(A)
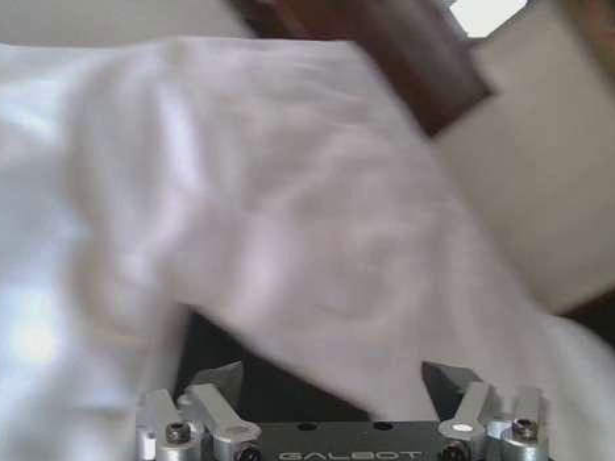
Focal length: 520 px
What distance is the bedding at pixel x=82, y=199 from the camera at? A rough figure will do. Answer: 12 inches.
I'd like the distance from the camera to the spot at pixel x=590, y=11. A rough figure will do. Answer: 116 inches.
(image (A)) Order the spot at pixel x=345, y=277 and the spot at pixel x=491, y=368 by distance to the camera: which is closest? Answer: The spot at pixel x=345, y=277.
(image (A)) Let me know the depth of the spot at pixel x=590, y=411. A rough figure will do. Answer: 48 inches.
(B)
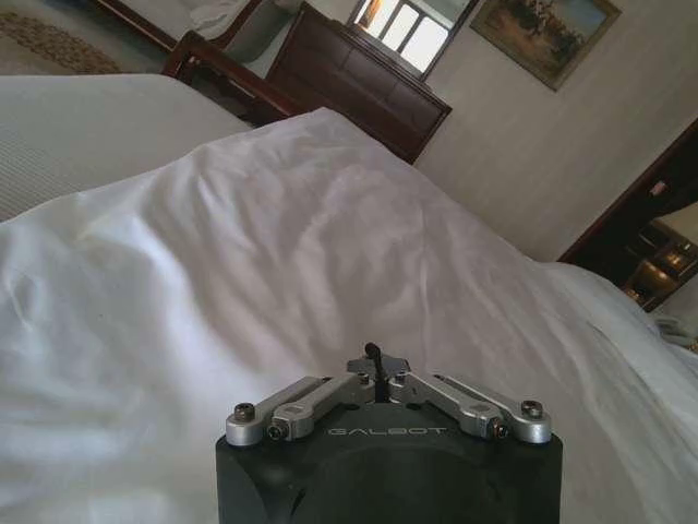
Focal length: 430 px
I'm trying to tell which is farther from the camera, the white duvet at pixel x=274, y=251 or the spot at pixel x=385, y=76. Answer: The spot at pixel x=385, y=76.
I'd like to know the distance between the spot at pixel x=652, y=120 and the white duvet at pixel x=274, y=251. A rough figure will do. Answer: 145 inches.
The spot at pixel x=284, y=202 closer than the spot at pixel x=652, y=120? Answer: Yes.
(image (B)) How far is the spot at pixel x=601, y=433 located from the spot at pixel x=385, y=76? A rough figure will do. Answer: 103 inches.
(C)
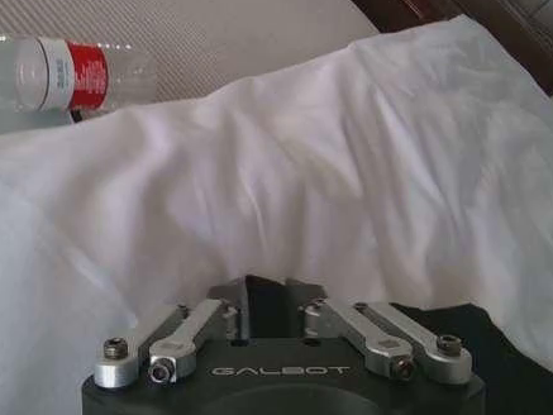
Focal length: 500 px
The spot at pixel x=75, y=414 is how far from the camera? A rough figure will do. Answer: 6 inches.
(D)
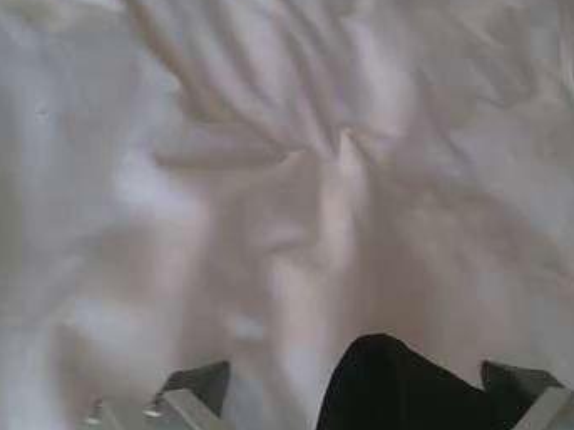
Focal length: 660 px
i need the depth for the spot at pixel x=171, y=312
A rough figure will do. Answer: 9 inches.
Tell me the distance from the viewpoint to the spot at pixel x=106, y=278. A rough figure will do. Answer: 9 inches.
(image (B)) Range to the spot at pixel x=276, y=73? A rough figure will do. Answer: 112 inches.
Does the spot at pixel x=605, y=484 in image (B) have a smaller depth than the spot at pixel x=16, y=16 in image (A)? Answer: Yes.
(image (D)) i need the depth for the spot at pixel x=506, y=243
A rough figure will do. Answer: 14 inches.
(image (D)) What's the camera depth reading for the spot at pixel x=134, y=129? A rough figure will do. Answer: 11 inches.
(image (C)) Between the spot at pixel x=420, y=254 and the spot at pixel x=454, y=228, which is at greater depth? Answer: The spot at pixel x=454, y=228.
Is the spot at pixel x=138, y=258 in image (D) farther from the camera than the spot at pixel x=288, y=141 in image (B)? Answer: No.
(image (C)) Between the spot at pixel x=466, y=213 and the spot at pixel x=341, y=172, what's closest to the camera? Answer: The spot at pixel x=341, y=172.
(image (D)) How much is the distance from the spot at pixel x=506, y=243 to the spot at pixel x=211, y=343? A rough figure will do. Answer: 7 inches.
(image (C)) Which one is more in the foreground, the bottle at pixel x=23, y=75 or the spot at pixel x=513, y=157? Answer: The bottle at pixel x=23, y=75.
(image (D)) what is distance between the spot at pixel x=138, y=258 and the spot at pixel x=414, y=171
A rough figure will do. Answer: 7 inches.
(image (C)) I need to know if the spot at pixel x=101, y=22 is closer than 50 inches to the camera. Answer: Yes.
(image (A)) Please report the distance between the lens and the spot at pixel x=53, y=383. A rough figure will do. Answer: 9 inches.
